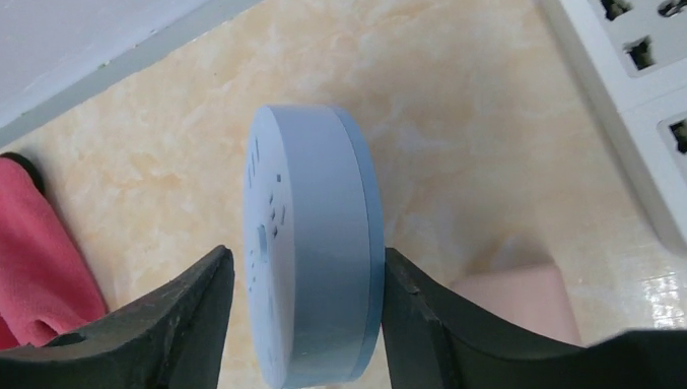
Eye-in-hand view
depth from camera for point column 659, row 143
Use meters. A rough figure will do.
I'd say 0.15m.
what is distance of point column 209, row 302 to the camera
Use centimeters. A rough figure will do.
That's 11cm.
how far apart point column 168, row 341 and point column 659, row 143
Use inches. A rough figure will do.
About 6in.
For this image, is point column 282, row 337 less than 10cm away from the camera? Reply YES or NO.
NO
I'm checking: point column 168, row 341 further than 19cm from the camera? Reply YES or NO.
NO
